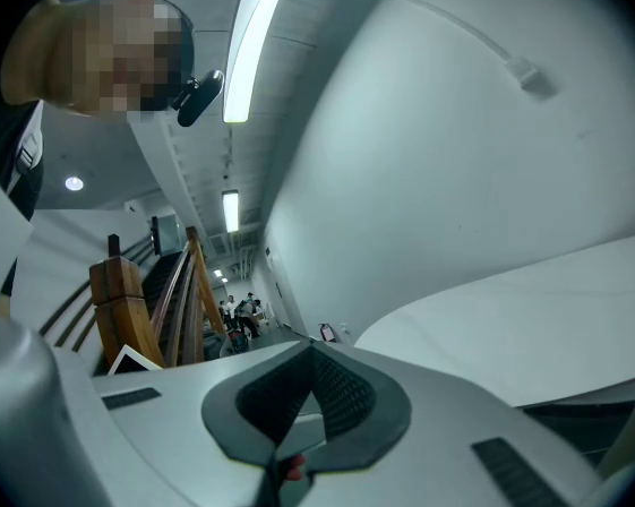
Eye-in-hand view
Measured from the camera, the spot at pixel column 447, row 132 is 49.4cm away.
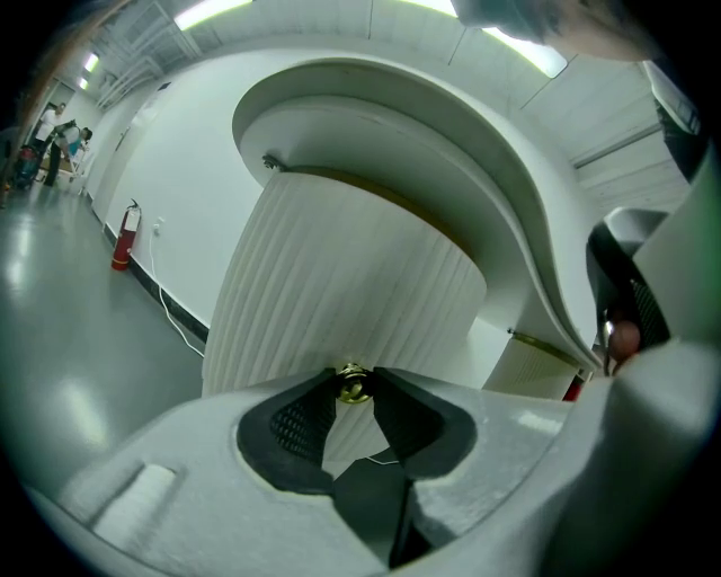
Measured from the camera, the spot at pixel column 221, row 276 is 63.5cm away.
